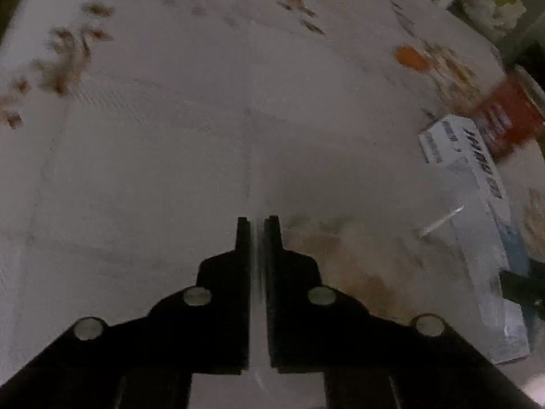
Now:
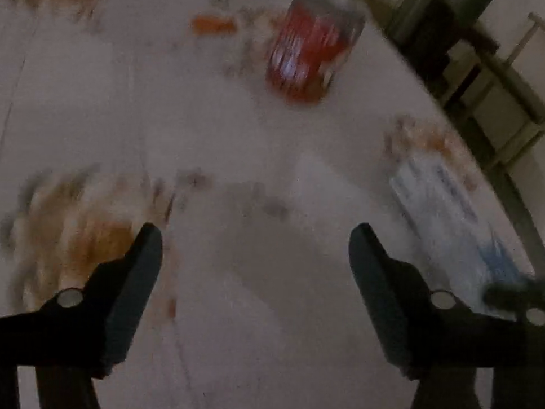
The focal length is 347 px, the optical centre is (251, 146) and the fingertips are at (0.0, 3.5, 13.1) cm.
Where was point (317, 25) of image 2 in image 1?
[526, 110]
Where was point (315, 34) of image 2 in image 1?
[526, 117]
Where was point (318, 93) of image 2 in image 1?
[504, 161]
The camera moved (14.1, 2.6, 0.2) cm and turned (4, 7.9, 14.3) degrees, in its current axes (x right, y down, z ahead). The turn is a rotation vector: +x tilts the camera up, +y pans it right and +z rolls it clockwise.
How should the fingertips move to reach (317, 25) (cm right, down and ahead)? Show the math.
Match in image 1: (526, 110)
Lens distortion: too large to triangulate
Estimated depth ≈ 25.1 cm
Right of the camera ≈ 5.0 cm
Down from the camera ≈ -9.3 cm
From the fingertips = (right, down, depth) - fingertips = (5.0, -9.3, 25.1) - (0.0, 3.5, 13.1) = (5.0, -12.8, 12.0) cm
Is that point where the fingertips would close? no
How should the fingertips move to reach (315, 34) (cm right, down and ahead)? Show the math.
Match in image 1: (526, 117)
Lens distortion: too large to triangulate
Estimated depth ≈ 25.5 cm
Right of the camera ≈ 4.9 cm
Down from the camera ≈ -8.7 cm
From the fingertips = (right, down, depth) - fingertips = (4.9, -8.7, 25.5) - (0.0, 3.5, 13.1) = (4.9, -12.2, 12.4) cm
Is that point where the fingertips would close? no
